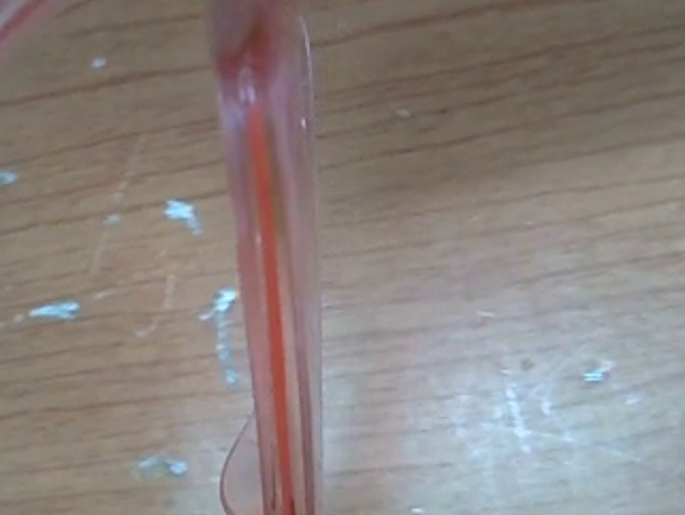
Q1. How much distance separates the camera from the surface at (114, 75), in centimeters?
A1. 14.0 centimeters.

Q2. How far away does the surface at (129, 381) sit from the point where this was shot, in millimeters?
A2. 159 millimeters.

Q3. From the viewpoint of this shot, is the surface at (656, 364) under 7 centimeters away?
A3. No.

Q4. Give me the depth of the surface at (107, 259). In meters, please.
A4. 0.151 meters.

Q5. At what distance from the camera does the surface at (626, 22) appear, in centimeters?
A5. 12.2 centimeters.

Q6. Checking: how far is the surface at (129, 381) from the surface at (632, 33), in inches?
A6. 4.2 inches.

